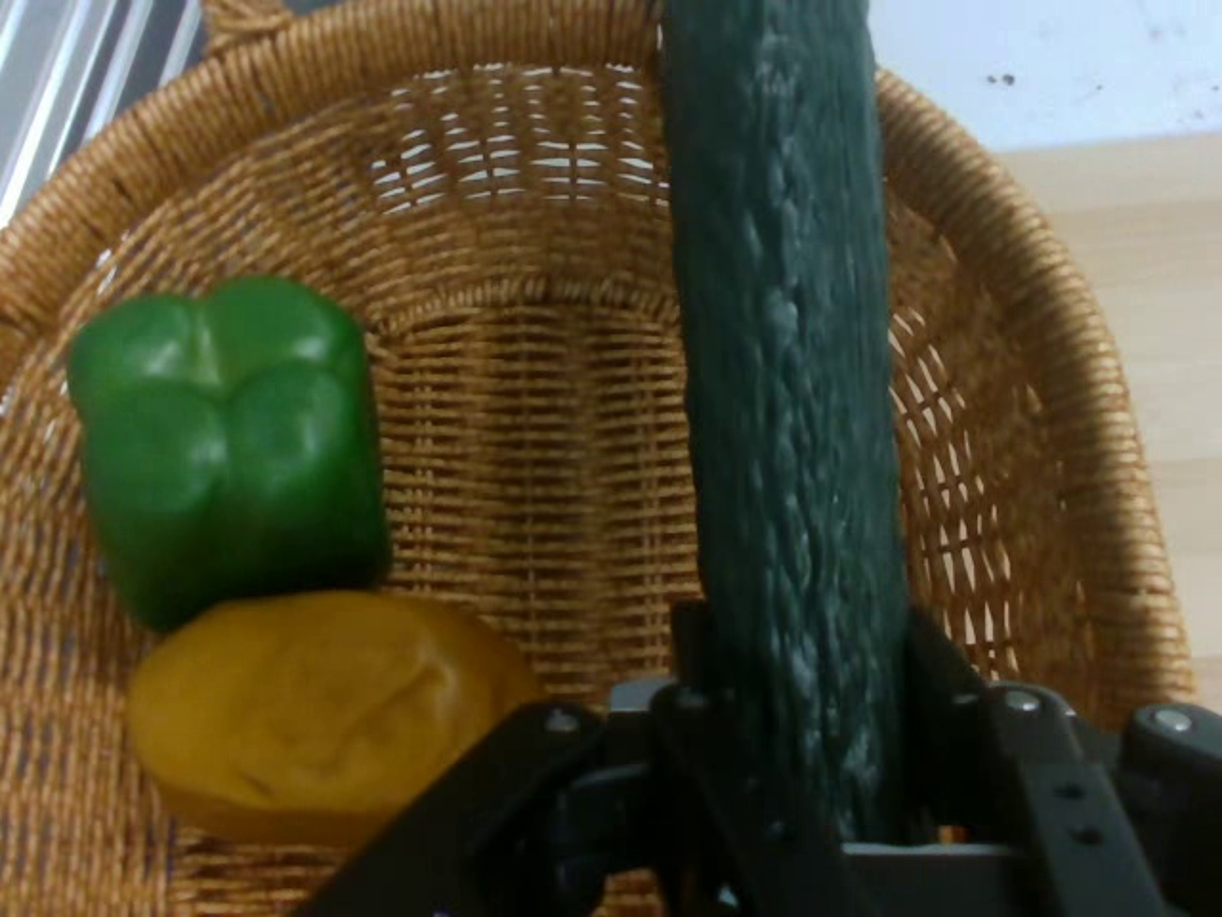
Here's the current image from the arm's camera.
Width-wise, the green bell pepper comes in at 6 centimetres.
Out of the green bell pepper and the cucumber, closest to the camera is the cucumber.
